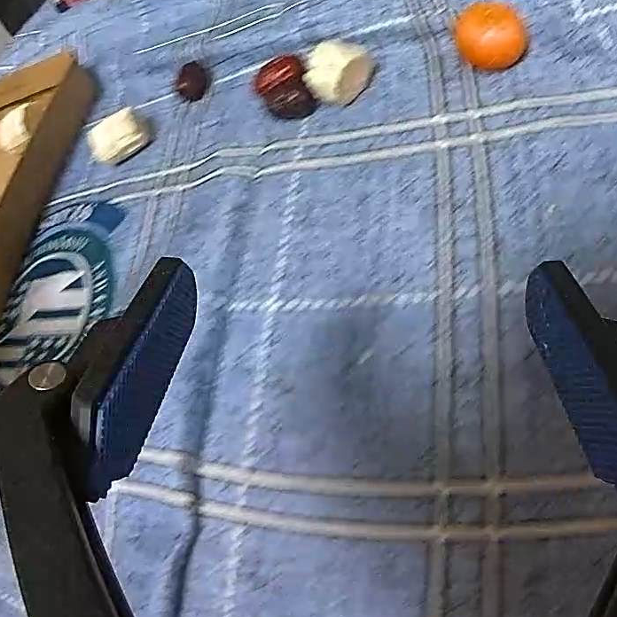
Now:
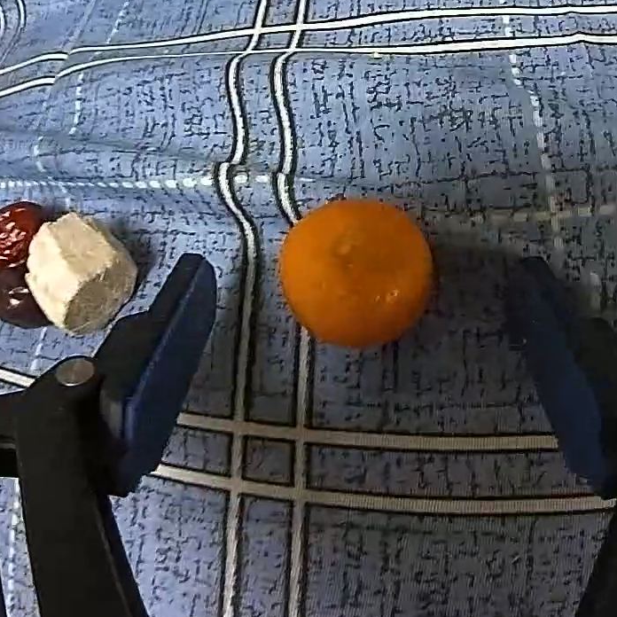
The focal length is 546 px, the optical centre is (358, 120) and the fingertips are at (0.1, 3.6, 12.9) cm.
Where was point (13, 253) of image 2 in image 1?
[286, 79]
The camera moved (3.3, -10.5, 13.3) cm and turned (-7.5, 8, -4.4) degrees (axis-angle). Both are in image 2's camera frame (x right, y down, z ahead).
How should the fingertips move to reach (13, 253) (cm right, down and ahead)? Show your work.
In image 1: (286, 79)
Lens distortion: too large to triangulate
Depth ≈ 14.1 cm
Right of the camera ≈ -10.7 cm
Down from the camera ≈ 4.1 cm
From the fingertips = (right, down, depth) - fingertips = (-10.7, 4.1, 14.1) - (0.1, 3.6, 12.9) = (-10.8, 0.5, 1.2) cm
Between the fingers? no
